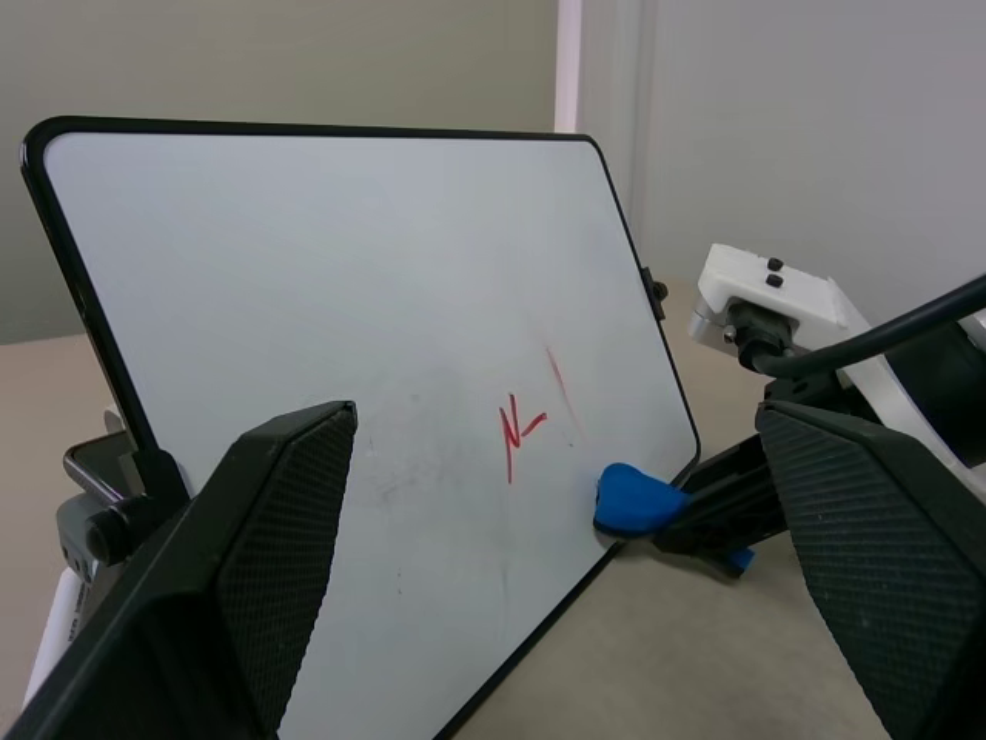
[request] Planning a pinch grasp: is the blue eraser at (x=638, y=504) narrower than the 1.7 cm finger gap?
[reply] No
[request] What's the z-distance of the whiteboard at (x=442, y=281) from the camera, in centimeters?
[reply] 24.3
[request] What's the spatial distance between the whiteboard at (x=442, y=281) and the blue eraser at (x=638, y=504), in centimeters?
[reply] 12.7
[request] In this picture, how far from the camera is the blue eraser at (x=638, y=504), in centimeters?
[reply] 26.4
